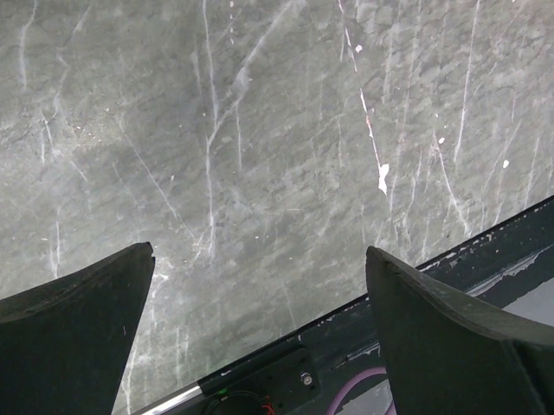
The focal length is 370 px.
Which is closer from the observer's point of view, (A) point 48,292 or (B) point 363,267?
(A) point 48,292

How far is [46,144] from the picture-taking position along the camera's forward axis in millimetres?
293

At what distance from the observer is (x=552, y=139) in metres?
0.477

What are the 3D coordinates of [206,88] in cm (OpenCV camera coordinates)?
(-6.1, -10.3, 32.5)

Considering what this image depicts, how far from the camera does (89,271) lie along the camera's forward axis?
0.357ft

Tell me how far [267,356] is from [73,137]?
0.285 metres

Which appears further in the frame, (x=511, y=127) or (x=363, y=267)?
(x=511, y=127)

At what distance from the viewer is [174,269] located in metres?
0.348

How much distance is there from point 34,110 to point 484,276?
52.5cm

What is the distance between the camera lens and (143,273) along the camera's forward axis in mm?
141

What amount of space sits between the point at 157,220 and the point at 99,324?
237mm

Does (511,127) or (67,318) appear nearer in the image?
(67,318)

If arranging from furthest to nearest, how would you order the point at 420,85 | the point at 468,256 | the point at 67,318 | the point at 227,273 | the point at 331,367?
the point at 468,256
the point at 331,367
the point at 420,85
the point at 227,273
the point at 67,318

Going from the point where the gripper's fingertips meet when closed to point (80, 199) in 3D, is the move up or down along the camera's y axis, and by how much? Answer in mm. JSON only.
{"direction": "up", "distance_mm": 25}

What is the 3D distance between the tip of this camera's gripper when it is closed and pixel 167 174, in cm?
20.5

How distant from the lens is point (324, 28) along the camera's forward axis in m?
0.348

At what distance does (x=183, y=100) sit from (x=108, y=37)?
7.3cm

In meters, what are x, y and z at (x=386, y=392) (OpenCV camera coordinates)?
(0.138, 0.233, 0.466)

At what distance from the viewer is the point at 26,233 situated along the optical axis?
11.82 inches

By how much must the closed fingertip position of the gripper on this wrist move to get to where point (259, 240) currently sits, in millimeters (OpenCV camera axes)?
(-10, 15, 222)

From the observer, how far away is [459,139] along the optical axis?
0.427 meters

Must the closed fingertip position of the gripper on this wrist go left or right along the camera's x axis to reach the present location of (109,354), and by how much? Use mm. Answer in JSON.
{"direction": "left", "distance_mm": 43}

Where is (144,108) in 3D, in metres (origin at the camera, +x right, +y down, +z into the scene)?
(-0.111, -0.083, 0.311)

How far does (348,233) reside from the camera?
1.325 feet

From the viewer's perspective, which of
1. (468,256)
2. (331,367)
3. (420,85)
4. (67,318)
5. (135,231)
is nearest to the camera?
(67,318)

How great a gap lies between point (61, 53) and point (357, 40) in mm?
259

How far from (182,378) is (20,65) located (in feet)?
1.023
